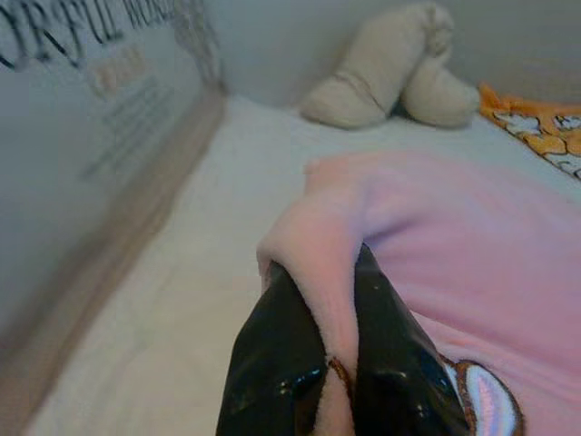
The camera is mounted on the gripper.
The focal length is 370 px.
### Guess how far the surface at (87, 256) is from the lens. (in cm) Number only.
42.8

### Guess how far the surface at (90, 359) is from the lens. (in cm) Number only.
38.8

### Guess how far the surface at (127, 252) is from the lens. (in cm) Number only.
51.4

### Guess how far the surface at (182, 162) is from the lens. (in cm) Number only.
74.1

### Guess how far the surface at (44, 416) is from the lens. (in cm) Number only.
33.0

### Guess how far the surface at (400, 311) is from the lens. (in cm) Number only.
6.3

